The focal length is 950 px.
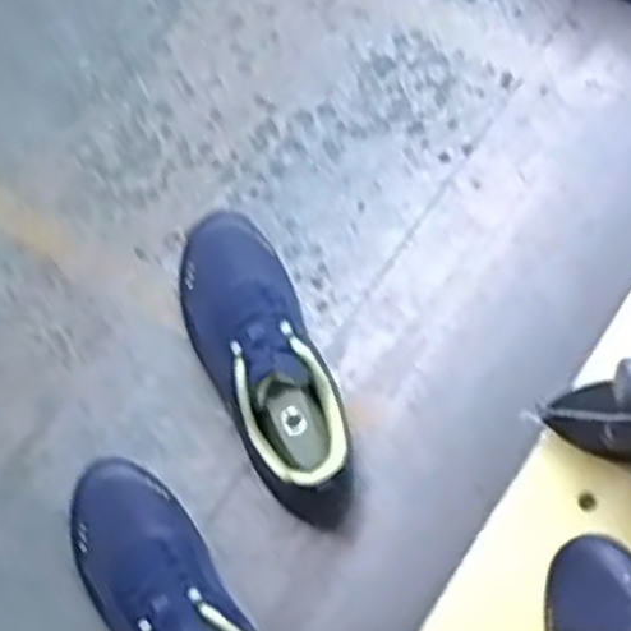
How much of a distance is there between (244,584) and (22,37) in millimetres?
551

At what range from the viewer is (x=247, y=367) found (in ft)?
2.136

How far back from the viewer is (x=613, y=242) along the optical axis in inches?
29.75

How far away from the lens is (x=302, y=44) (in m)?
0.878

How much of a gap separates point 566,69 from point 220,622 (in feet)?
1.821

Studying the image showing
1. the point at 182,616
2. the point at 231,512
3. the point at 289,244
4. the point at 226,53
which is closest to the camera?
the point at 182,616

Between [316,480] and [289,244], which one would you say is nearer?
[316,480]

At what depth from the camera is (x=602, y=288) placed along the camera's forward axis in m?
0.746

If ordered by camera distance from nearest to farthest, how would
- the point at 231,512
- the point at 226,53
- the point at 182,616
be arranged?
the point at 182,616
the point at 231,512
the point at 226,53

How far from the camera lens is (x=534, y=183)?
793mm

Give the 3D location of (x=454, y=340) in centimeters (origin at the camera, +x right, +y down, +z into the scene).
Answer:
(10.9, 2.1, 74.4)

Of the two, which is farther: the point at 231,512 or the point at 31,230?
the point at 31,230

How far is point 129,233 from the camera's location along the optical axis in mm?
801

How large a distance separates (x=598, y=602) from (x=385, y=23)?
56.5 centimetres

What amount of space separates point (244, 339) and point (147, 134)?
263 millimetres

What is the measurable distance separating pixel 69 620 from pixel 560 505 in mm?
358

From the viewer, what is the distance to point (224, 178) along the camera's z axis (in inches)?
32.23

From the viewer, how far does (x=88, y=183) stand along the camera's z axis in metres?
0.826

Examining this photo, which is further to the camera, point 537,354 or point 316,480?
point 537,354

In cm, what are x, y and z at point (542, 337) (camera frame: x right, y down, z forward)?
(17.7, 1.9, 73.9)

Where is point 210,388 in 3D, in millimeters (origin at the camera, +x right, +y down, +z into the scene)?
(-81, 58, 733)

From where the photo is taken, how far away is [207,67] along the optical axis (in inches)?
34.40

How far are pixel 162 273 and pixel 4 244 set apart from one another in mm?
142
